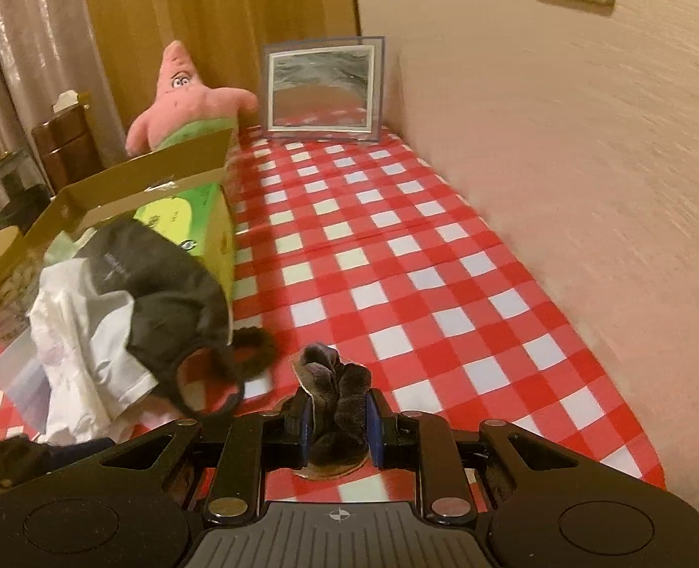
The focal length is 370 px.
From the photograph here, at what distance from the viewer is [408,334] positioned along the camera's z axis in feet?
0.96

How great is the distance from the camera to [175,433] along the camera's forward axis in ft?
0.25

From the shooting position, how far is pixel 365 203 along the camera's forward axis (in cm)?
44.3

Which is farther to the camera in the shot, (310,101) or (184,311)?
(310,101)

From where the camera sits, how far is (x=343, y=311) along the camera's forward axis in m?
0.32

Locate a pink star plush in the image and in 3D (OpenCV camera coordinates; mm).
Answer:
[182, 102], at (-265, -297, 523)

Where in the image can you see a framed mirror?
(325, 92)

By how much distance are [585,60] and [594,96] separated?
27 millimetres

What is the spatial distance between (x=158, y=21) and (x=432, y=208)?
1.991 feet

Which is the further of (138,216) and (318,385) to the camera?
(138,216)

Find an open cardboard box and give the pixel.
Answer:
(152, 179)

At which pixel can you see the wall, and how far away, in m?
(569, 184), 0.254 m

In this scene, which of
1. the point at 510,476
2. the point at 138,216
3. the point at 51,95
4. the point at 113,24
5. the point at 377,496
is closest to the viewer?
the point at 510,476

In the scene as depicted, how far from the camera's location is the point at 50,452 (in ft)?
0.52

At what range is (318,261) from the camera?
0.37m

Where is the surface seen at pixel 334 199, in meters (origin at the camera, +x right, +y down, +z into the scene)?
(-0.018, -0.103, 0.458)

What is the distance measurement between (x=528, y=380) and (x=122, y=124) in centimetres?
79.8

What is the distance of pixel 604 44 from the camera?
167 mm

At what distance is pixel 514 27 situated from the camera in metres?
0.25

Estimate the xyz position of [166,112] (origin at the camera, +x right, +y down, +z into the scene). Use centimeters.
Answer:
(-29.4, -28.4, 52.2)

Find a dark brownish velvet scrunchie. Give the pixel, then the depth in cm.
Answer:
(335, 377), 14.3 cm

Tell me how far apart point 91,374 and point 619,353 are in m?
0.39
